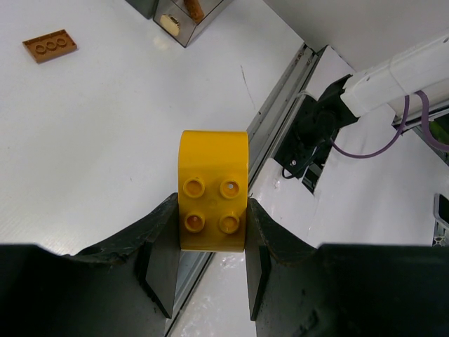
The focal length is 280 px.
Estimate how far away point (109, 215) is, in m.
0.392
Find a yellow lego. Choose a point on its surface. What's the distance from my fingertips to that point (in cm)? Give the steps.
Where the fingertips would meet: at (213, 201), depth ≈ 14.9 cm
Yellow lego: at (212, 173), depth ≈ 12.7 cm
Ahead = object depth − fingertip depth = 12.7 − 14.9 = -2.2 cm
Right of the fingertips ≈ 0.1 cm
Down from the fingertips ≈ -1.5 cm
Total distance = √(ahead² + right² + down²) = √((-2.2)² + 0.1² + (-1.5)²) = 2.7 cm
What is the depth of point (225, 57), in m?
0.563
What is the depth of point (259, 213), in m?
0.120
